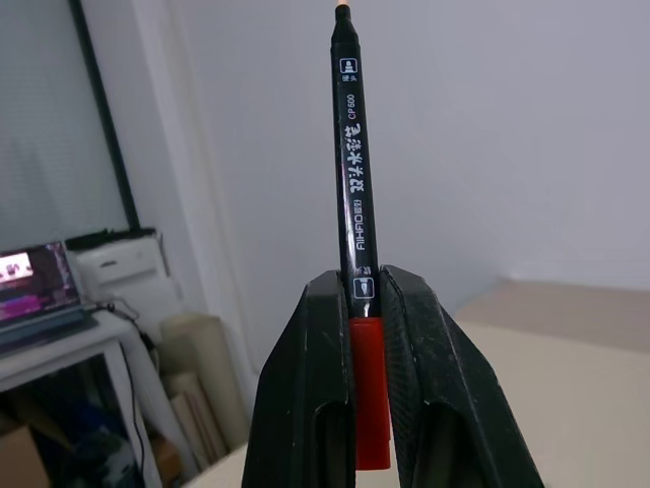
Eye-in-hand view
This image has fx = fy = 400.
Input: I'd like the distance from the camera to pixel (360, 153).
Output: 10.5 cm
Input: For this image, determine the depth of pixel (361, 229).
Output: 9.9 cm
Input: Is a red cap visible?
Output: Yep
